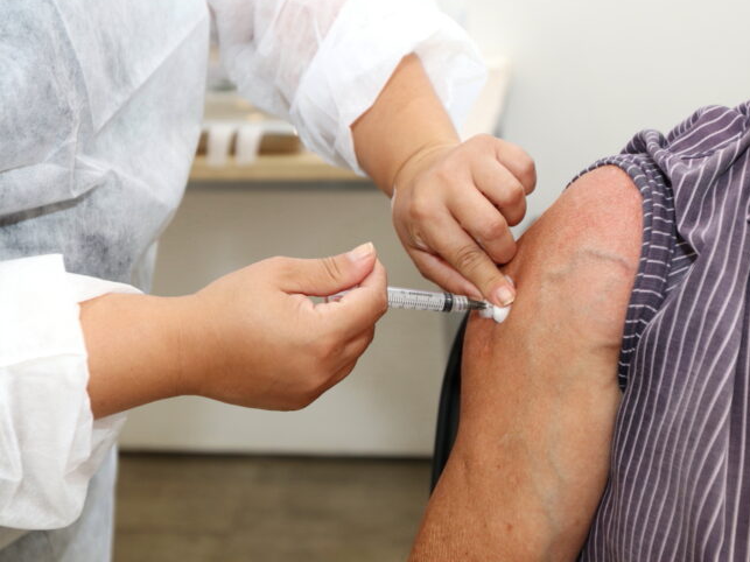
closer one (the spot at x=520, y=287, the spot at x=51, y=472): The spot at x=51, y=472.
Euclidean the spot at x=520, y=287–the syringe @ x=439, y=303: 5.0 cm.
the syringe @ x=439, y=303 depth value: 82.9 cm.
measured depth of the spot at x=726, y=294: 73.4 cm.
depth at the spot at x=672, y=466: 73.1 cm.
